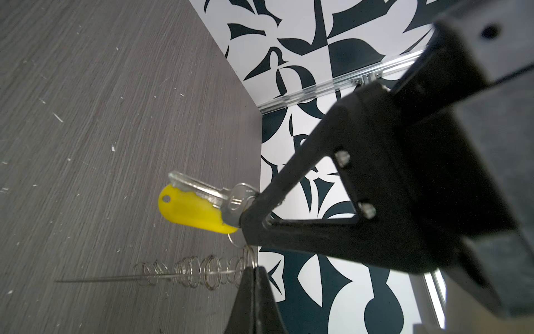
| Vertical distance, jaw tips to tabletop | 9 inches |
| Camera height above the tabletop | 10 inches |
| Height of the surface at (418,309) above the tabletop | 14 inches |
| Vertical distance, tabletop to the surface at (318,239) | 10 inches |
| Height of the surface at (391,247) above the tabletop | 11 inches |
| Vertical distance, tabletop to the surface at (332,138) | 10 inches |
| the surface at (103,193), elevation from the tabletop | 0 inches |
